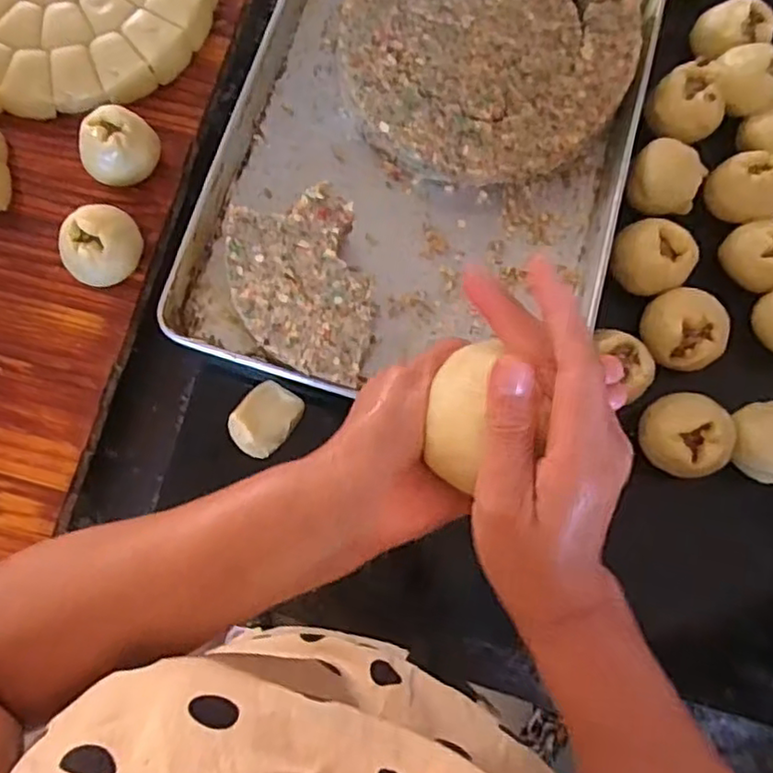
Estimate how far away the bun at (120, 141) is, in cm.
64.6
